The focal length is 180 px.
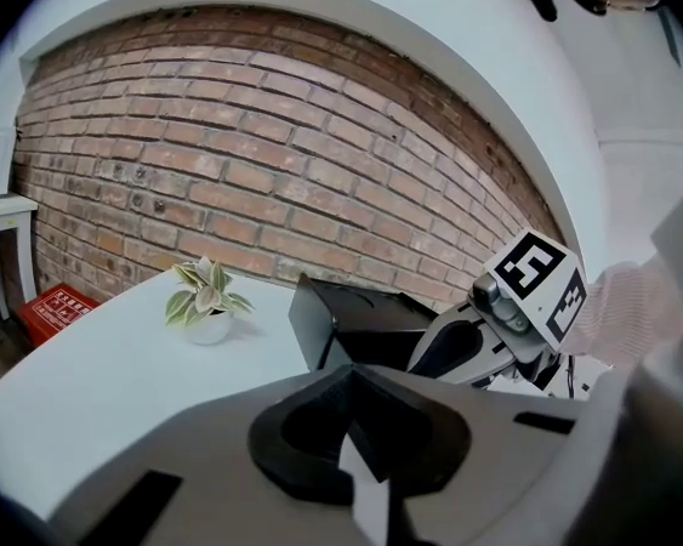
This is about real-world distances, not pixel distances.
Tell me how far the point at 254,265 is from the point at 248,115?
0.339 metres

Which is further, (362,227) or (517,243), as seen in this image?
(362,227)

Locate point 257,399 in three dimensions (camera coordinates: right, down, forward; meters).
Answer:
(-0.035, 0.052, 0.064)

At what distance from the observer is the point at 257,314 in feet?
0.916

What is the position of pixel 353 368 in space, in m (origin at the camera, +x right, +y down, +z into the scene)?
(0.007, 0.057, 0.102)

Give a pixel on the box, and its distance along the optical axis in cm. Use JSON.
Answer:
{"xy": [358, 328], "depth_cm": 19.8}

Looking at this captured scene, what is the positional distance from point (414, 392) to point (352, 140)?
0.468m

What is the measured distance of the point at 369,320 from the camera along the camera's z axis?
0.756ft

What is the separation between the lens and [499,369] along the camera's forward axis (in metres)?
0.113

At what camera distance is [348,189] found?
1.305ft

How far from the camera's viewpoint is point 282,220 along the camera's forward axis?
384 mm

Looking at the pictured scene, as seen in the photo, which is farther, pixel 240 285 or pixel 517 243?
pixel 240 285

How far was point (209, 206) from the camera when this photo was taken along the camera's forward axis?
33.8cm

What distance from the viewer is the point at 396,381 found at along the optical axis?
0.262ft

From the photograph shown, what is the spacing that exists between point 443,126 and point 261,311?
2.149 feet

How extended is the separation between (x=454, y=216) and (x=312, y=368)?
545 millimetres

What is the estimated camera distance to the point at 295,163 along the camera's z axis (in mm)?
356
